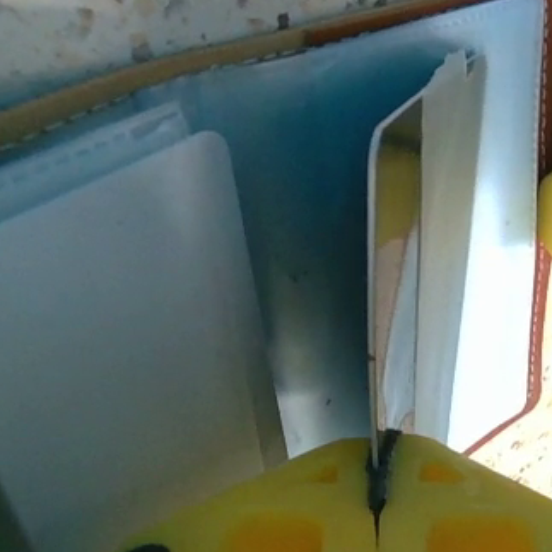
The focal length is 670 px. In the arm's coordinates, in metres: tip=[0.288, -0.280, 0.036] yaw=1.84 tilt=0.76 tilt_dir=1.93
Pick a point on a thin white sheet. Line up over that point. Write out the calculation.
Thin white sheet: at (404, 267)
Going straight down, the gripper lands at: (290, 406)
Gap right in the image ≈ 0.010 m
Gap up in the image ≈ 0.027 m
Image right, in the arm's axes = (cos(yaw), sin(yaw)) = (cos(1.84), sin(1.84)) = (-0.266, 0.964)
Image up, in the arm's axes = (-sin(yaw), cos(yaw)) = (-0.964, -0.266)
Move = gap right × image right + gap up × image up = 0.010 × (-0.266, 0.964) + 0.027 × (-0.964, -0.266) = (-0.029, 0.002) m
Target = tip + move = (0.288, -0.280) + (-0.029, 0.002) = (0.259, -0.278) m
Length of the move = √((-0.029)² + 0.002²) = 0.029 m
Already lined up (within 0.02 m)? 0.029 ≥ 0.02, so no
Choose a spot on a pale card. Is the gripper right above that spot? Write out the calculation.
Pale card: at (79, 335)
Going straight down, the gripper lands at: (290, 406)
Gap right in the image ≈ -0.029 m
Gap up in the image ≈ 0.027 m
Image right, in the arm's axes = (cos(yaw), sin(yaw)) = (cos(1.84), sin(1.84)) = (-0.266, 0.964)
Image up, in the arm's axes = (-sin(yaw), cos(yaw)) = (-0.964, -0.266)
Move = gap right × image right + gap up × image up = -0.029 × (-0.266, 0.964) + 0.027 × (-0.964, -0.266) = (-0.018, -0.035) m
Target = tip + move = (0.288, -0.280) + (-0.018, -0.035) = (0.270, -0.315) m
Length of the move = √((-0.018)² + (-0.035)²) = 0.039 m
Lined up (within 0.02 m)? 0.039 ≥ 0.02, so no
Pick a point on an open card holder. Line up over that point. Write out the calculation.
Open card holder: at (498, 164)
Going straight down, the gripper lands at: (290, 406)
Gap right in the image ≈ 0.050 m
Gap up in the image ≈ 0.029 m
Image right, in the arm's axes = (cos(yaw), sin(yaw)) = (cos(1.84), sin(1.84)) = (-0.266, 0.964)
Image up, in the arm's axes = (-sin(yaw), cos(yaw)) = (-0.964, -0.266)
Move = gap right × image right + gap up × image up = 0.050 × (-0.266, 0.964) + 0.029 × (-0.964, -0.266) = (-0.041, 0.040) m
Target = tip + move = (0.288, -0.280) + (-0.041, 0.040) = (0.247, -0.240) m
Length of the move = √((-0.041)² + 0.040²) = 0.057 m
Already lined up (within 0.02 m)? 0.057 ≥ 0.02, so no
